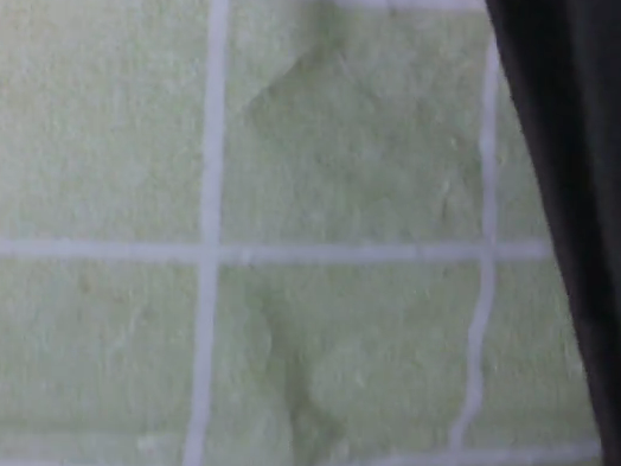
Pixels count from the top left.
| nearer item, the spot at pixel column 485, row 323 vs the spot at pixel column 120, row 101 | The spot at pixel column 120, row 101. |
| nearer item, the spot at pixel column 139, row 119 vs the spot at pixel column 542, row 307 | The spot at pixel column 139, row 119. |
| range to the spot at pixel column 263, row 135 | 16.5 cm. |
